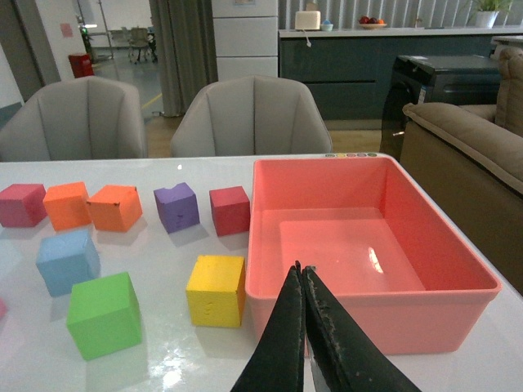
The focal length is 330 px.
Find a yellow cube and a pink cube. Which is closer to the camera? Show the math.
Yellow cube: pixel (215, 290), depth ~ 36.5 cm
Pink cube: pixel (22, 210), depth ~ 57.5 cm
Comparison: 36.5 < 57.5
Closer: yellow cube
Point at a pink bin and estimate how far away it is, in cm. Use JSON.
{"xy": [353, 218], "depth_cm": 59.2}
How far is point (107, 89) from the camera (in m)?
1.039
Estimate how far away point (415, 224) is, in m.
0.473
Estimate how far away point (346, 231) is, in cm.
56.0
